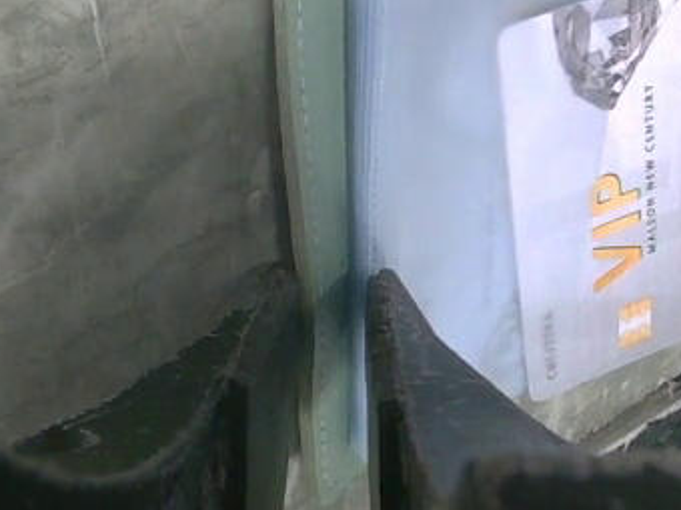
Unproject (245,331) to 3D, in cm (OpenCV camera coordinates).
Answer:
(-1.2, 0.9, 10.9)

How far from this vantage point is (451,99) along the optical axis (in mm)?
145

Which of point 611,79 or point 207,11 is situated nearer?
point 207,11

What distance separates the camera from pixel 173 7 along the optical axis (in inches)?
4.99

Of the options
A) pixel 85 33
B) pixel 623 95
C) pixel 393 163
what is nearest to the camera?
pixel 85 33

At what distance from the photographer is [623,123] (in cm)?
16.8

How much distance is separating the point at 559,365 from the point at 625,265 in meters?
0.026

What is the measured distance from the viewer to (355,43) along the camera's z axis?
13.7 centimetres

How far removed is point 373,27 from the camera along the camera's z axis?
135 millimetres

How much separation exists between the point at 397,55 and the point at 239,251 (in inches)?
1.67

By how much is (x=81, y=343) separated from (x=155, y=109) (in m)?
0.039

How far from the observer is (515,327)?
0.568 ft

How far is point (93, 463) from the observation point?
0.228 ft

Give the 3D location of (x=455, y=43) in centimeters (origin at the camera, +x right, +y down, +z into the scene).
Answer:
(1.9, -3.6, 14.2)

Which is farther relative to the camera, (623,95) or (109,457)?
(623,95)

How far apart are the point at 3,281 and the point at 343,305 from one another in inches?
2.26

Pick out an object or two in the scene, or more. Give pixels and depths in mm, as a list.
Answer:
- sleeves [431, 97]: 144 mm
- pale credit card [629, 185]: 175 mm

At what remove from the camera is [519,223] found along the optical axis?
0.163 metres
